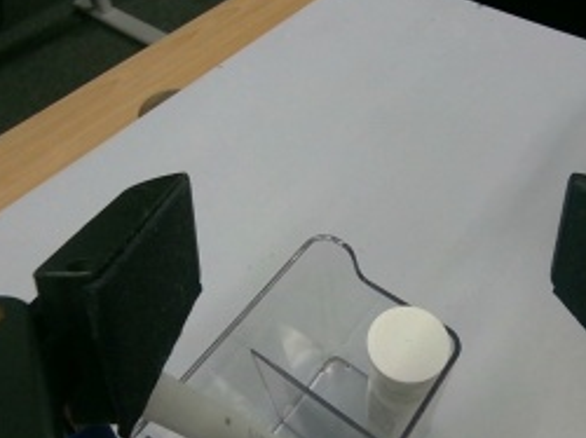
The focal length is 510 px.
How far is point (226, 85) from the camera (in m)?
0.395
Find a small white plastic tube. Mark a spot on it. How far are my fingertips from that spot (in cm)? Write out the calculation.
Where the fingertips would meet: at (362, 205), depth: about 10.8 cm
Small white plastic tube: at (411, 347), depth: about 16.6 cm
Forward = object depth - fingertip depth = 16.6 - 10.8 = 5.8 cm
Right of the fingertips: about 1.9 cm
Down from the fingertips: about 4.4 cm
Total distance = sqrt(forward^2 + right^2 + down^2) = sqrt(5.8^2 + 1.9^2 + 4.4^2) = 7.5 cm
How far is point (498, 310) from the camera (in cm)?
27.1
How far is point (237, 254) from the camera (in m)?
0.300
